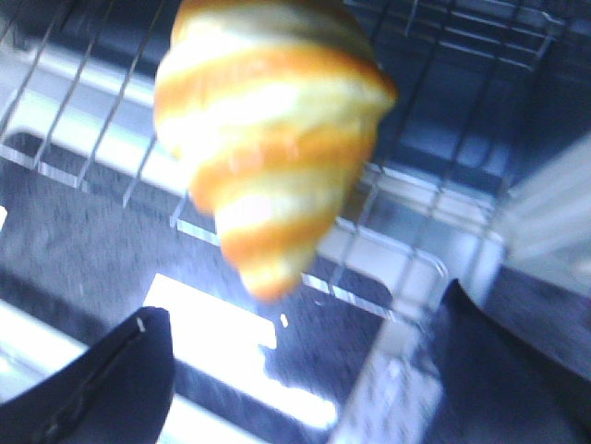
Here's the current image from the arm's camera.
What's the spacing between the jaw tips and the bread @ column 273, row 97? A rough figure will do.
3 in, roughly.
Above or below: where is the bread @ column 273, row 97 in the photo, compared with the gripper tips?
In the photo, the bread @ column 273, row 97 is above the gripper tips.
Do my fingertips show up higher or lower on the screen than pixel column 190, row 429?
In the photo, the fingertips appear higher than pixel column 190, row 429.
